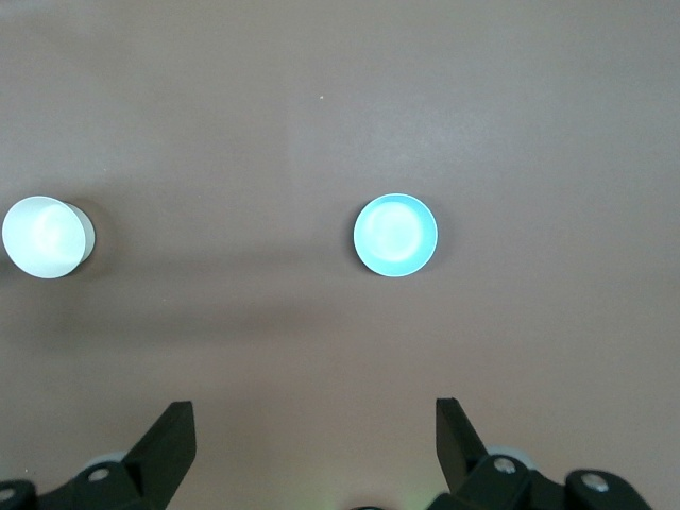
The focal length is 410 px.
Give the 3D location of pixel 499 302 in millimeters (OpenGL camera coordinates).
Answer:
(251, -73, -655)

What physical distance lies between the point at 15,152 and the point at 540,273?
32.81 inches

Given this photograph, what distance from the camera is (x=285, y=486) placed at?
71.4 cm

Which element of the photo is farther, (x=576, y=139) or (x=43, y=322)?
(x=43, y=322)

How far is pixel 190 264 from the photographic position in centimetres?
64.9

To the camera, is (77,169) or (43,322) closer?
(77,169)

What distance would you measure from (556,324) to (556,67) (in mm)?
393

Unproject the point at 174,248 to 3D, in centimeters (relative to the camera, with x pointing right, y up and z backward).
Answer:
(-26.4, 1.4, -64.6)

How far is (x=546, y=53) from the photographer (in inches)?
23.30

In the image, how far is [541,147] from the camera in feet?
2.013

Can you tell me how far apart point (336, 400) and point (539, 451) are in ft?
1.180

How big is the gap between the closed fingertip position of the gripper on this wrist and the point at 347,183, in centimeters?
49.3

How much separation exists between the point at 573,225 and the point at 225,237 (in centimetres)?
54.0

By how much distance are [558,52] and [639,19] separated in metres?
0.118

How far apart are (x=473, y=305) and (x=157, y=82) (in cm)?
59.0

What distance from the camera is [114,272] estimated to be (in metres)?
0.653

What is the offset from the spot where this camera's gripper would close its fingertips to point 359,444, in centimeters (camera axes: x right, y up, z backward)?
(4.0, -26.1, -53.5)

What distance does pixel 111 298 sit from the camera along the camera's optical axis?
660mm

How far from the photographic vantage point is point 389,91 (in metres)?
0.603

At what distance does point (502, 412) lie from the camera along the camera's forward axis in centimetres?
68.6

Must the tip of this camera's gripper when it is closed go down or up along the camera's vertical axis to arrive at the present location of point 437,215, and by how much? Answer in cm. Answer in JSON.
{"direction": "up", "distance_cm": 12.4}

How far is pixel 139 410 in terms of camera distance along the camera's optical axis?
2.274 ft

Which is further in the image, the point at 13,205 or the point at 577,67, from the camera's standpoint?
the point at 13,205

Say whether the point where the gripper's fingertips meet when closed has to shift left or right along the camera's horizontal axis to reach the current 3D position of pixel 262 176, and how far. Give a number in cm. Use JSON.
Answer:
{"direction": "left", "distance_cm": 11.0}

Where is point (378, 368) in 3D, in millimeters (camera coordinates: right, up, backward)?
(59, -183, -675)
